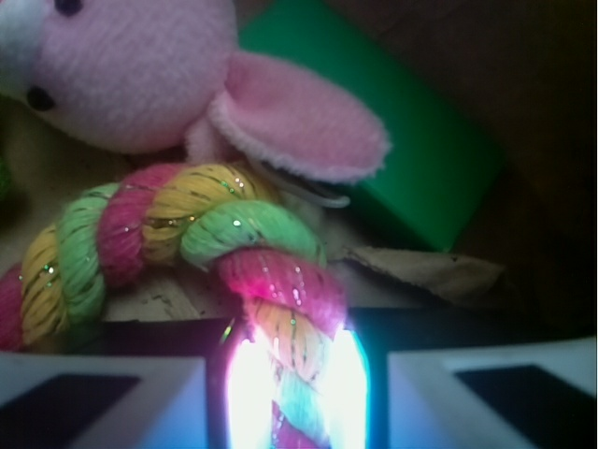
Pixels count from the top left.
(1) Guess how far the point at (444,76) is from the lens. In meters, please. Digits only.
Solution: 0.068
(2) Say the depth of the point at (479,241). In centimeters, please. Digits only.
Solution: 6.6
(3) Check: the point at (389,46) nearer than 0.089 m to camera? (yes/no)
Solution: Yes.
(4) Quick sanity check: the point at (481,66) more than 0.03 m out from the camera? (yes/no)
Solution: Yes.
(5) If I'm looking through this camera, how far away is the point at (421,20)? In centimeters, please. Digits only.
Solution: 6.7
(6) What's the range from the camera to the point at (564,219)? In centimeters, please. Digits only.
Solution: 6.2
